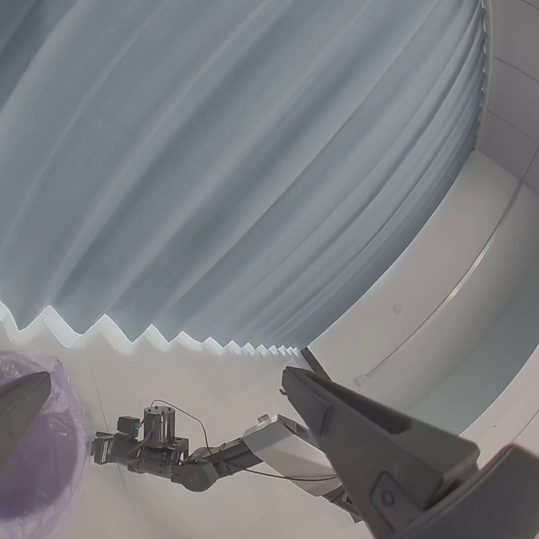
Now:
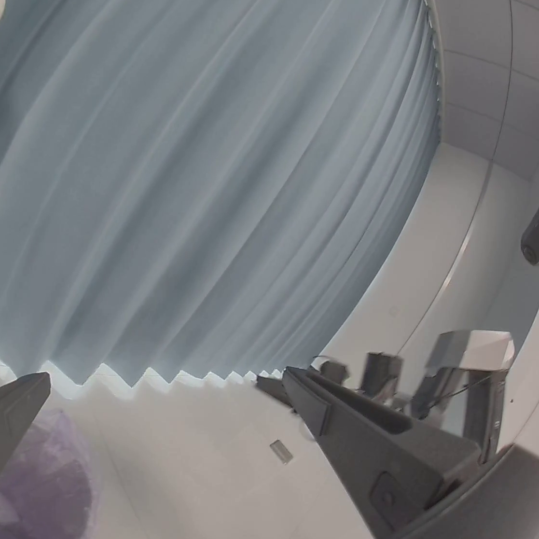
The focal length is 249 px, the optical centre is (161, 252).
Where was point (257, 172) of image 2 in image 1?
[294, 133]
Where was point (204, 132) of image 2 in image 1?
[246, 79]
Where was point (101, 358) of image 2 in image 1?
[104, 309]
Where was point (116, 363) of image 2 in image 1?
[119, 316]
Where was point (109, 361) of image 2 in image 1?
[112, 312]
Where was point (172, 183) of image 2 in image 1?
[205, 128]
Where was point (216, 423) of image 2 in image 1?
[210, 389]
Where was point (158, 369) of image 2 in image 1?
[160, 327]
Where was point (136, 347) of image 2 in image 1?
[141, 301]
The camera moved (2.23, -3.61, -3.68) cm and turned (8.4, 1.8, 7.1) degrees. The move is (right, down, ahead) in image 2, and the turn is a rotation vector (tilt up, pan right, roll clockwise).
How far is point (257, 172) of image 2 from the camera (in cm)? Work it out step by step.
Match in image 1: (294, 133)
Lens distortion: too large to triangulate
Estimated depth ≈ 66.2 cm
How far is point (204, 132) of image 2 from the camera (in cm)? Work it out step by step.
Match in image 1: (246, 79)
Lens distortion: too large to triangulate
Estimated depth ≈ 53.7 cm
